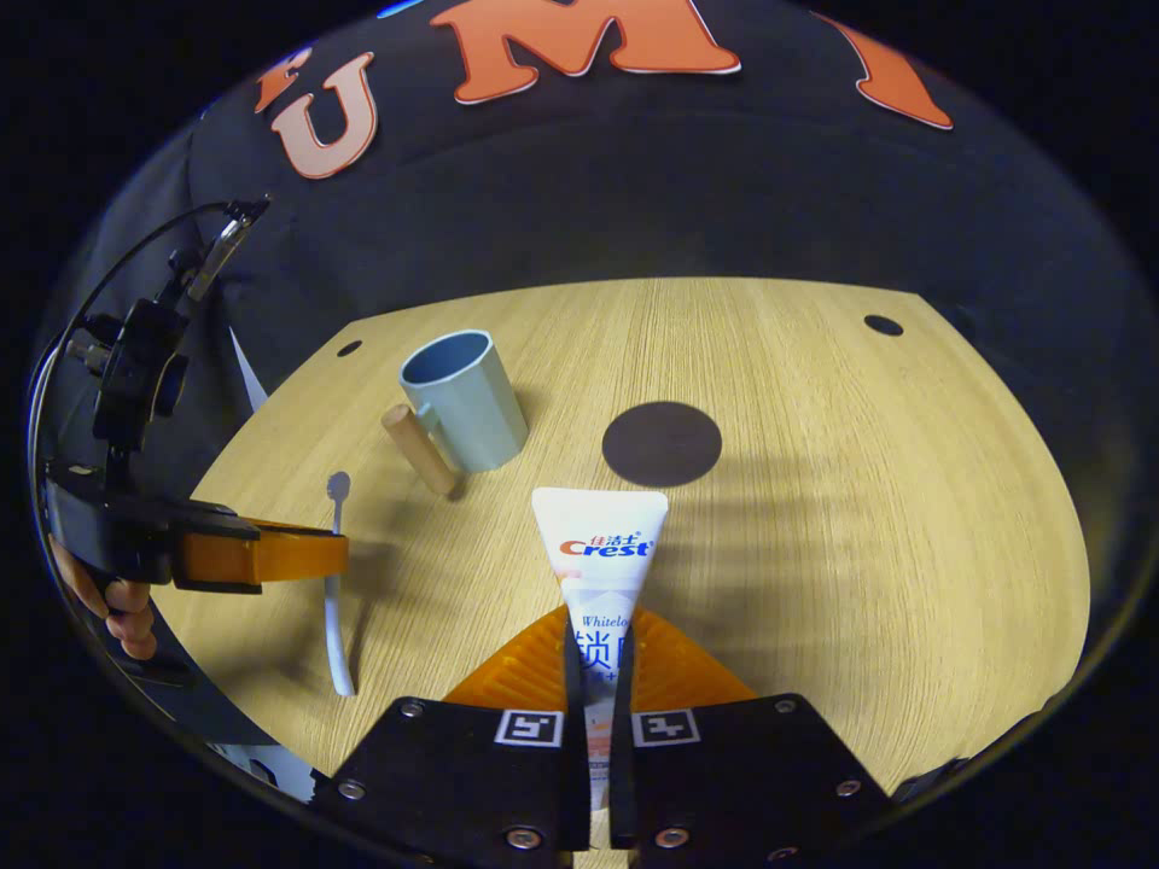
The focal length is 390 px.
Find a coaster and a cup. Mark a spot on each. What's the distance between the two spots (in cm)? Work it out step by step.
Coaster: pixel (662, 444), depth: about 27.9 cm
Cup: pixel (465, 401), depth: about 24.6 cm
Difference across the image: about 14.0 cm
Depth difference = 27.9 - 24.6 = 3.3 cm
Total distance = sqrt(difference across the image^2 + depth difference^2) = sqrt(14.0^2 + 3.3^2) = 14.4 cm
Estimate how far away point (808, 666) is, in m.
0.150
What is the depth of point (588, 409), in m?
0.322
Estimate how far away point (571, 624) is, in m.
0.123
